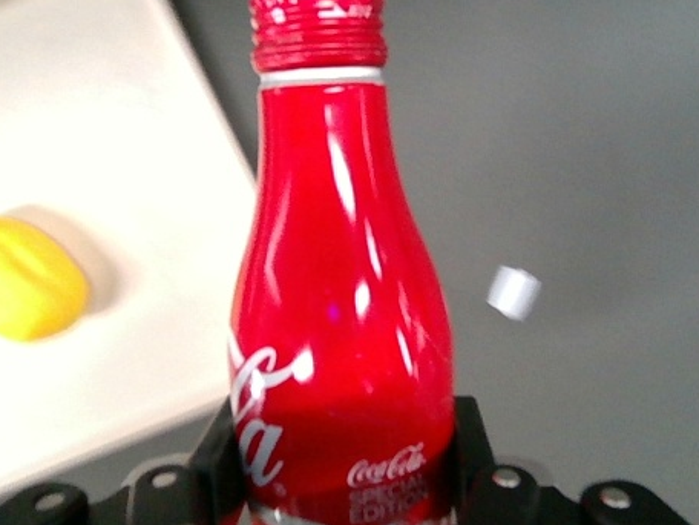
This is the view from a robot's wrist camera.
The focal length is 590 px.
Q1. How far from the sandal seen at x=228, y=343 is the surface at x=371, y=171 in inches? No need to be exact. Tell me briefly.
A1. The camera can't see the sandal from here.

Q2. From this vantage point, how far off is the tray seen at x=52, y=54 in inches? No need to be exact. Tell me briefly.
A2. The tray seen at x=52, y=54 sits about 13 inches away.

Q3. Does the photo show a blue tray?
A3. No

